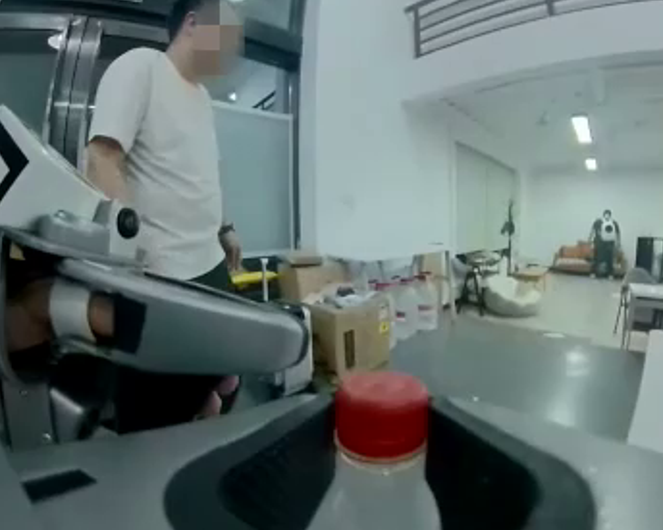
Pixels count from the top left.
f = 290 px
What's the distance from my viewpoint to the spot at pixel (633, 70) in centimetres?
The spot at pixel (633, 70) sits 145 centimetres from the camera.
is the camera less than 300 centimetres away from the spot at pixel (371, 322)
yes
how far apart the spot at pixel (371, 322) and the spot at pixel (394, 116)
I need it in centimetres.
distance from the spot at pixel (371, 322) to the spot at pixel (394, 116) is roughly 225 centimetres
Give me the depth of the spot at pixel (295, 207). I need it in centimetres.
Seen from the camera, the spot at pixel (295, 207) lies at a depth of 260 centimetres.
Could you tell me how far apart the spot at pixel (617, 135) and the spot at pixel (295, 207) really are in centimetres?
The segment joining the spot at pixel (617, 135) and the spot at pixel (295, 207) has a length of 514 centimetres.
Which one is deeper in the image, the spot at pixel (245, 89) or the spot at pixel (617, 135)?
Seen from the camera, of the spot at pixel (617, 135) and the spot at pixel (245, 89) the further one is the spot at pixel (617, 135).
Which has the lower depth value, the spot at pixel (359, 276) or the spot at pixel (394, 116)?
In this photo, of the spot at pixel (359, 276) and the spot at pixel (394, 116), the one closer to the camera is the spot at pixel (359, 276).
